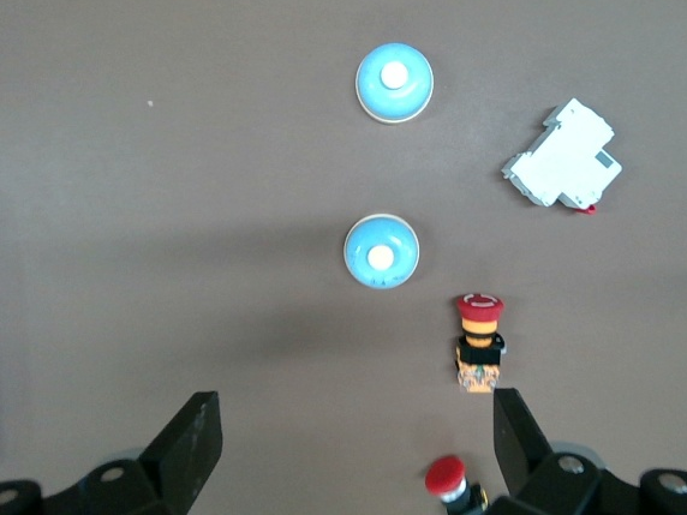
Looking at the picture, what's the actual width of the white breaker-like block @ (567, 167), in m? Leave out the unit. 0.080
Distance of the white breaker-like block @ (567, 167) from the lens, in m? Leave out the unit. 0.359
